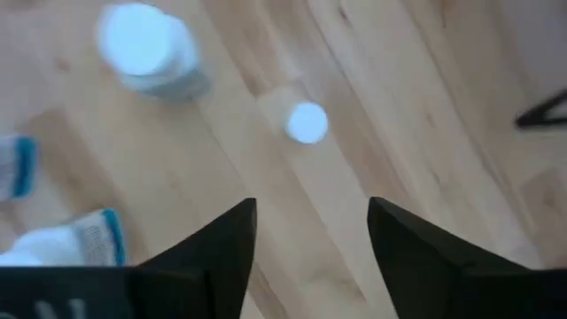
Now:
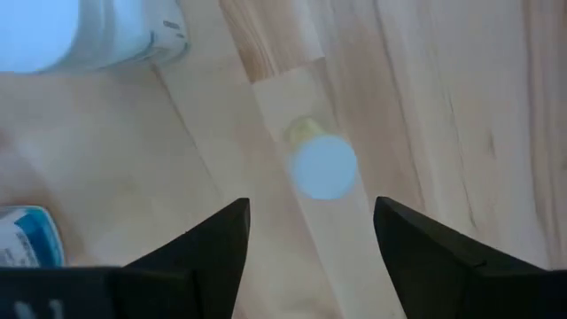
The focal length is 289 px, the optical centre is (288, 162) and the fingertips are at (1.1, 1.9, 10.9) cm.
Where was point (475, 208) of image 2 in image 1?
[435, 168]
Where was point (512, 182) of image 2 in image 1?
[455, 144]
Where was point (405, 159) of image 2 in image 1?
[370, 136]
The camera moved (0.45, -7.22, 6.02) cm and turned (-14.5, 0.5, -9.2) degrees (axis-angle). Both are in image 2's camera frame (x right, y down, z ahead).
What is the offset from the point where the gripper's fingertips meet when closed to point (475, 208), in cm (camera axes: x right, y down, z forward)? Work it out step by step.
Match in image 1: (435, 168)
Lens distortion: small
With the camera's turn undone = (435, 168) rotated by (14.5, -0.5, 9.2) degrees = (437, 118)
Disparity in y = 118 - 208 = -90 px
Pixels from centre = 118 - 162 = -44 px
Depth = (focal length * move down - pixels from centre * move ahead) / disparity = (289 * (-7.22) - (-44) * 6.02) / (-90) = (-2086.58 - (-264.88)) / (-90) = -1821.7 / (-90) = 20.2 cm
Right of the camera: about 13.3 cm
Down from the camera: about 3.3 cm
Offset = (right, down, depth) - fingertips = (13.3, 3.3, 20.2) - (1.1, 1.9, 10.9) = (12.2, 1.4, 9.3) cm
Would the fingertips close on that exact spot? no
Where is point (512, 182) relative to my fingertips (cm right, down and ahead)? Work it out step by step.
Match in image 1: (455, 144)
Lens distortion: small
With the camera's turn undone = (455, 144) rotated by (14.5, -0.5, 9.2) degrees = (464, 97)
Disparity in y = 97 - 182 = -85 px
Pixels from centre = 97 - 162 = -65 px
Depth = (focal length * move down - pixels from centre * move ahead) / disparity = (289 * (-7.22) - (-65) * 6.02) / (-85) = (-2086.58 - (-391.3)) / (-85) = -1695.28 / (-85) = 19.9 cm
Right of the camera: about 15.7 cm
Down from the camera: about 1.4 cm
Offset = (right, down, depth) - fingertips = (15.7, 1.4, 19.9) - (1.1, 1.9, 10.9) = (14.6, -0.5, 9.0) cm
Would the fingertips close on that exact spot? no
